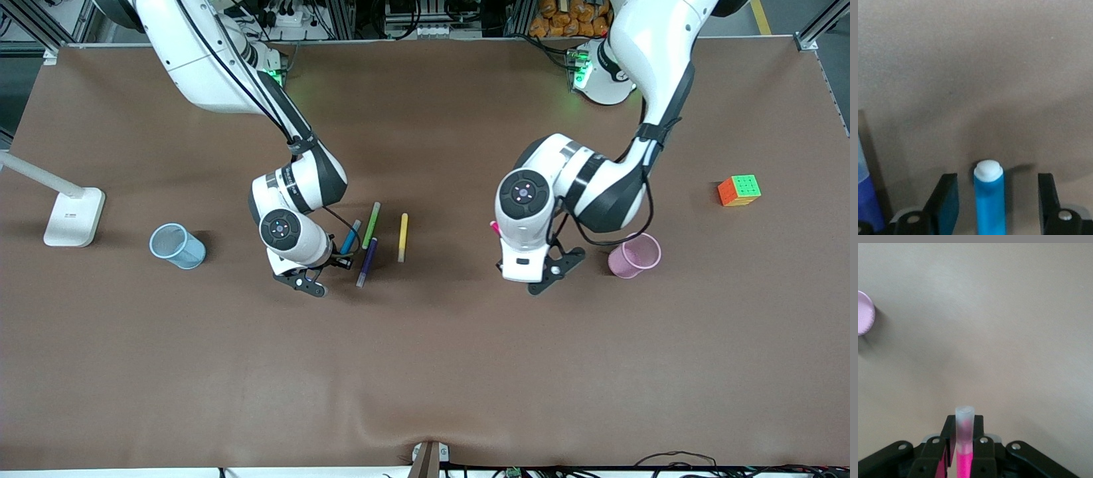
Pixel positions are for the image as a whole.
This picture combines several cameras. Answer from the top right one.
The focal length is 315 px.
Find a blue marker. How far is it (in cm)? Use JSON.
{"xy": [990, 212], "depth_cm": 16.6}
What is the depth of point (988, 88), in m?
0.160
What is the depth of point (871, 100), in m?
0.161
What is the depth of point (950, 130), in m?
0.166
